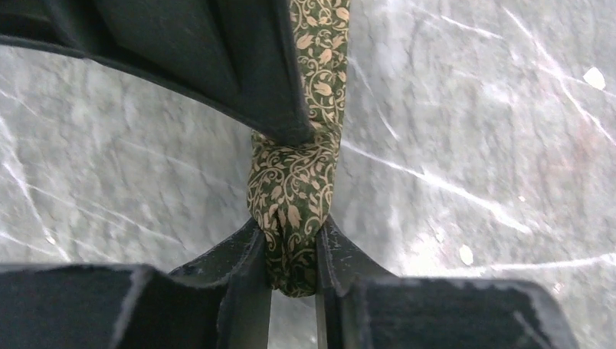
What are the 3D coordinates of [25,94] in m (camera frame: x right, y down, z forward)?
(-0.133, -0.038, 0.155)

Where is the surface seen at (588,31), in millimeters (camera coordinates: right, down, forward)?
(137, -70, 159)

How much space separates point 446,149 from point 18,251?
0.206 metres

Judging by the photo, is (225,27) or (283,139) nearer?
(225,27)

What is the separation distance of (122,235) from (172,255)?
0.083 feet

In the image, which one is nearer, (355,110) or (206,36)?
(206,36)

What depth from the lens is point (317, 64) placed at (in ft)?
0.467

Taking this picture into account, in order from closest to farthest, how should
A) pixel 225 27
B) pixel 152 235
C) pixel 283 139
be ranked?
pixel 225 27 → pixel 283 139 → pixel 152 235

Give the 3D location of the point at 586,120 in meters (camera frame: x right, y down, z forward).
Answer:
(0.136, -0.026, 0.158)

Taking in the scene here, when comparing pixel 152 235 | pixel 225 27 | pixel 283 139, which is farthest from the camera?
pixel 152 235

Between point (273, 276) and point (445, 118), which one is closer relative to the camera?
point (273, 276)

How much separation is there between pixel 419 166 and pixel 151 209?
12.8 cm

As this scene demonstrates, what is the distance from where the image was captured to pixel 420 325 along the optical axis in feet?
0.102

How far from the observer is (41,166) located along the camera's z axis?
15.5 centimetres

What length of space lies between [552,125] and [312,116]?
0.388ft

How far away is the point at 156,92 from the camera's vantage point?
6.14 inches

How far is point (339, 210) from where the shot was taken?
15.5 centimetres

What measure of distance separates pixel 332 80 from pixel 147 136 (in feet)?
0.296

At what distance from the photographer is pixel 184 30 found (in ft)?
0.334

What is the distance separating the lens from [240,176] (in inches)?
6.12

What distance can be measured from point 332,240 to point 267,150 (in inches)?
1.91

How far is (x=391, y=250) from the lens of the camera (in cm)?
15.5

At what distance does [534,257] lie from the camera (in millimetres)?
156
